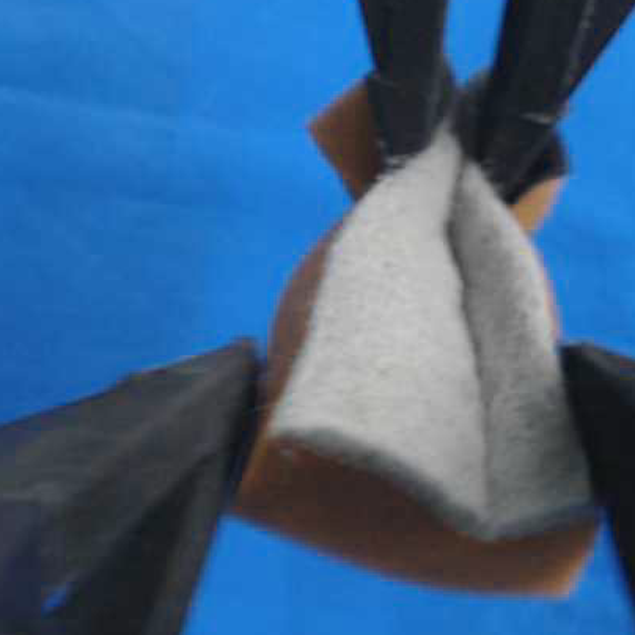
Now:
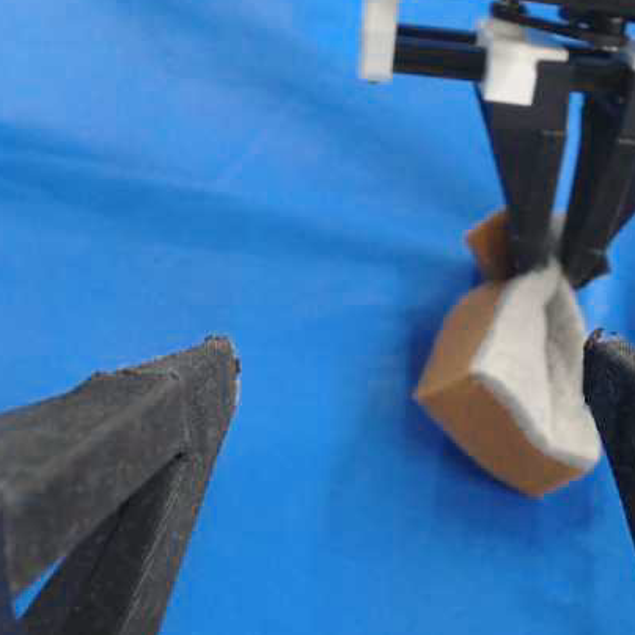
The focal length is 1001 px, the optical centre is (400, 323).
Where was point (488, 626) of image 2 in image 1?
out of view
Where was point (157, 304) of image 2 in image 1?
[128, 289]
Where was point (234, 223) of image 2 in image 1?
[226, 176]
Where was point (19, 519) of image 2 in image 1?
on the gripper
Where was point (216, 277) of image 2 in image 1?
[201, 252]
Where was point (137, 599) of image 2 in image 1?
on the gripper
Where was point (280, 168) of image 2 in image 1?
[285, 98]
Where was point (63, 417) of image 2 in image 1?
on the gripper
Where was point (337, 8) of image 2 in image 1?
out of view
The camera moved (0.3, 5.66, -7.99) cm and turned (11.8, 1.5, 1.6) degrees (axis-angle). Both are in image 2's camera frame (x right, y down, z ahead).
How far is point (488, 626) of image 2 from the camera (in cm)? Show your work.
Match in image 1: out of view, so can't triangulate
Depth by eye ≈ 30.7 cm
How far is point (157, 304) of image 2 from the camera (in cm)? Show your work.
Match in image 1: (128, 289)
Lens distortion: small
Corrected for the turn = (128, 289) rotated by (-11.8, -1.5, -1.6) degrees = (97, 506)
Parallax in y = 506 - 304 = 202 px
Pixels from centre = 506 - 323 = 183 px
Depth = (focal length · move down - pixels from centre · move ahead) / parallax = (1001 · 5.66 - 183 · (-7.99)) / 202 = (5665.66 - (-1462.17)) / 202 = 7127.83 / 202 = 35.3 cm
